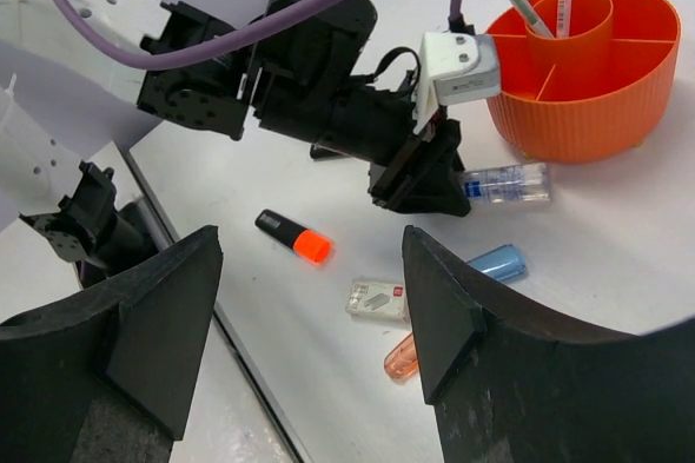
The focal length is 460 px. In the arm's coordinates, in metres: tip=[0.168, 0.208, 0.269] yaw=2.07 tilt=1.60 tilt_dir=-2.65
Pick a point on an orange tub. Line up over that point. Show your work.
Orange tub: at (568, 124)
Going straight down, the gripper lands at: (475, 425)
Gap right in the image ≈ 0.123 m
Gap up in the image ≈ 0.184 m
Image right, in the arm's axes = (cos(yaw), sin(yaw)) = (cos(2.07), sin(2.07)) = (-0.479, 0.878)
Image up, in the arm's axes = (-sin(yaw), cos(yaw)) = (-0.878, -0.479)
Move = gap right * image right + gap up * image up = 0.123 * (-0.479, 0.878) + 0.184 * (-0.878, -0.479) = (-0.220, 0.020) m
Target = tip + move = (0.168, 0.208) + (-0.220, 0.020) = (-0.052, 0.228) m
Distance to move = sqrt((-0.220)^2 + 0.020^2) = 0.221 m
Already lined up (within 0.02 m)? 0.221 >= 0.02, so no
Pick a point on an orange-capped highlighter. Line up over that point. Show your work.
Orange-capped highlighter: at (309, 244)
Going straight down, the gripper lands at: (475, 425)
Gap right in the image ≈ -0.127 m
Gap up in the image ≈ 0.174 m
Image right, in the arm's axes = (cos(yaw), sin(yaw)) = (cos(2.07), sin(2.07)) = (-0.479, 0.878)
Image up, in the arm's axes = (-sin(yaw), cos(yaw)) = (-0.878, -0.479)
Move = gap right * image right + gap up * image up = -0.127 * (-0.479, 0.878) + 0.174 * (-0.878, -0.479) = (-0.092, -0.195) m
Target = tip + move = (0.168, 0.208) + (-0.092, -0.195) = (0.076, 0.013) m
Distance to move = sqrt((-0.092)^2 + (-0.195)^2) = 0.216 m
Already lined up (within 0.02 m)? 0.216 >= 0.02, so no
